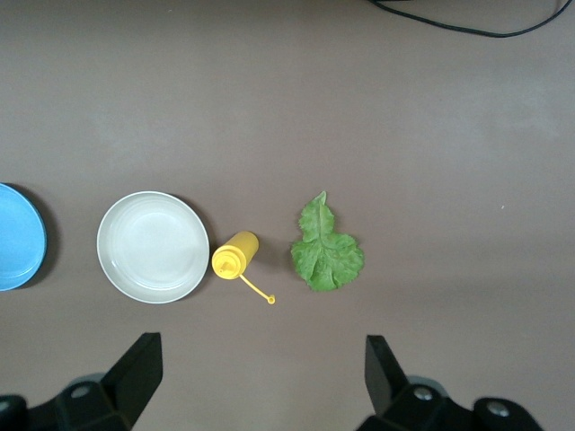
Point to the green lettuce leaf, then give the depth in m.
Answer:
(326, 252), 0.590 m

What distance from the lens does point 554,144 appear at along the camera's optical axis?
567 mm

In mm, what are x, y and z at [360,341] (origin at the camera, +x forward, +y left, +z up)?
(627, -128, -226)

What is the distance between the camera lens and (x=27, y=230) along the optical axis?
0.612 m

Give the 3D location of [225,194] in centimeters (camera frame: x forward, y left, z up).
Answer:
(60.5, 11.1, 3.9)

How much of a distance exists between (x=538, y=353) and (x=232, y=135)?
662 millimetres

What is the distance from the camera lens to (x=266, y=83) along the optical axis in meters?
0.578

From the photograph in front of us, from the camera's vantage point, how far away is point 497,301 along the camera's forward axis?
60.5cm

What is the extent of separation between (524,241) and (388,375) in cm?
60.0

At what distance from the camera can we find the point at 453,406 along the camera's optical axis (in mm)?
105

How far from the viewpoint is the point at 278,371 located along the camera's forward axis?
0.642 metres

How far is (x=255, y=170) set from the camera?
59.8cm

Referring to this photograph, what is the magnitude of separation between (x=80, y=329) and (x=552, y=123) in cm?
90.8

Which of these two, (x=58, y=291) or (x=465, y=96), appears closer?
(x=465, y=96)

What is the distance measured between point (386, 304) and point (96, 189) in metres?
0.556

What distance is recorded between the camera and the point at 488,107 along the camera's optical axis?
0.565 metres

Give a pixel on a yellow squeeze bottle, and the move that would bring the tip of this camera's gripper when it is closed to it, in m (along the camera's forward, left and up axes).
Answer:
(234,256), offset (0.297, 0.063, 0.008)

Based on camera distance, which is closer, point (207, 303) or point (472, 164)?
point (472, 164)

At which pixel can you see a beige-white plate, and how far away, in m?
(153, 247), 0.620 m
